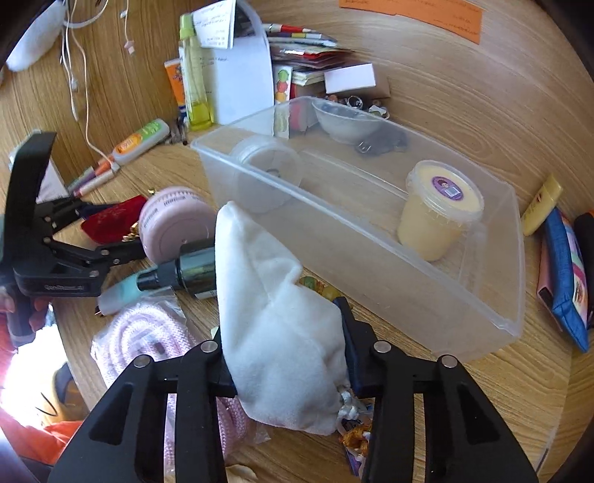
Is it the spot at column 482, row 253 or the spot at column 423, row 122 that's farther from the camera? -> The spot at column 423, row 122.
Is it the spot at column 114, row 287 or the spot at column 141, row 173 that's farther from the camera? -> The spot at column 141, row 173.
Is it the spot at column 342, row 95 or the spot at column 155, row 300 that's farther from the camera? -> The spot at column 342, row 95.
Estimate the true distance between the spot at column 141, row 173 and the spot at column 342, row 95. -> Approx. 303 mm.
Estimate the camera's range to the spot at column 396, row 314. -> Approx. 137 mm.
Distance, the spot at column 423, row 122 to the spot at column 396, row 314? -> Approx. 293 mm.
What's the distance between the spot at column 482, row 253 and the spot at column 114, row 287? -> Approx. 347 mm.
